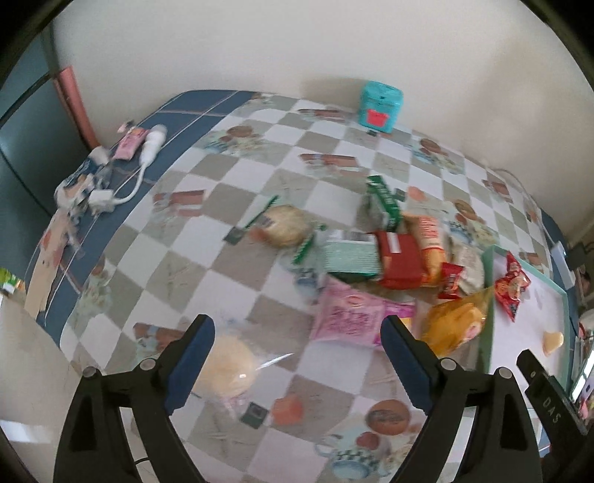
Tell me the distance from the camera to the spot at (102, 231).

26.7 cm.

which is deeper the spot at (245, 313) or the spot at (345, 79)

Probably the spot at (345, 79).

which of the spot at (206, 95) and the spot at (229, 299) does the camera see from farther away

The spot at (206, 95), it's more distant.

